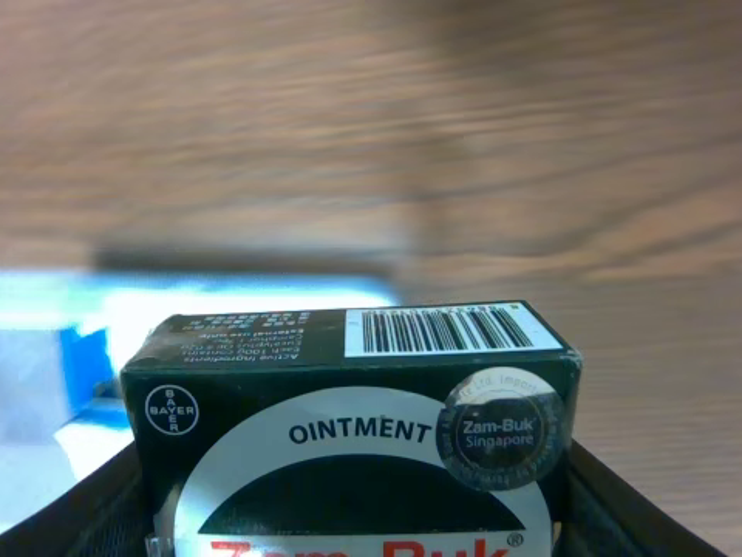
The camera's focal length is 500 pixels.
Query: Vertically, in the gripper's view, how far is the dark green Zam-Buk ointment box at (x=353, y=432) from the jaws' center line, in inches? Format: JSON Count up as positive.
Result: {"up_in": 1.0}
